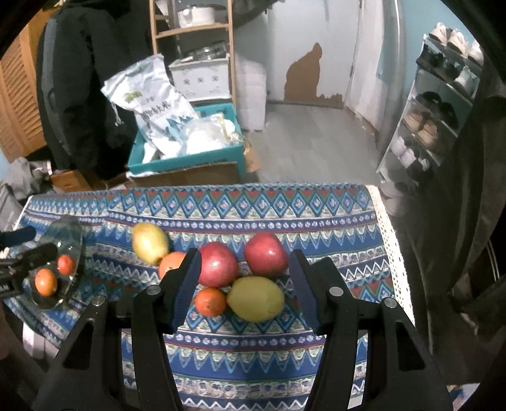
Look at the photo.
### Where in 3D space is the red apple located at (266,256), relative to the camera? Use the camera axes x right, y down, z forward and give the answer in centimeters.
(3.0, 7.3, 26.8)

